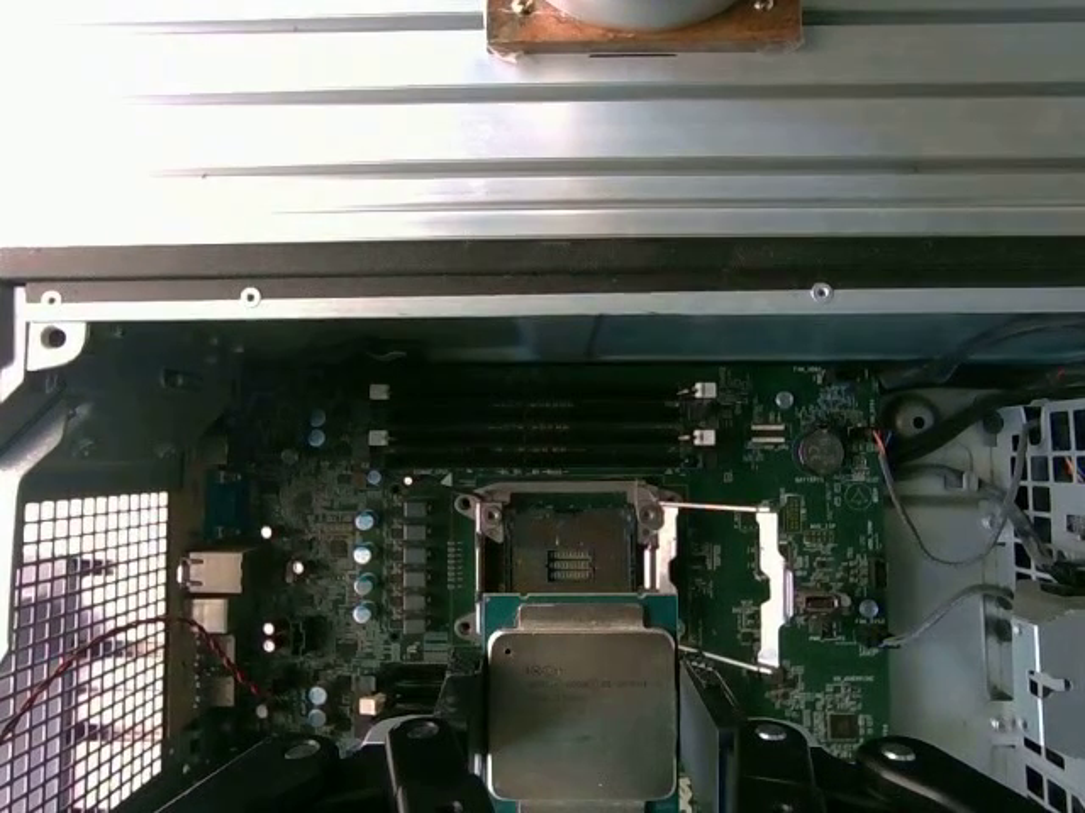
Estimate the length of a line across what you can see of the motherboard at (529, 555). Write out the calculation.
True size ~ 28.0 cm
Opposite edges: (247, 552), (883, 561)
Size in the image = sqrt((883 - 247)**2 + (561 - 552)**2) = 636 px
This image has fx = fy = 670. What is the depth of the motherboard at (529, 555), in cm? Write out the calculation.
Depth = focal length * true size / size in the image = 670 * 28.0 / 636 = 29.5 cm
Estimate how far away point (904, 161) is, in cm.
33.0
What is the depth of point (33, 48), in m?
0.34
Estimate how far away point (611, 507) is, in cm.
30.2
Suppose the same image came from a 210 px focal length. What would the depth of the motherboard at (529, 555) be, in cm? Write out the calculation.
Depth = focal length * true size / size in the image = 210 * 28.0 / 636 = 9.2 cm
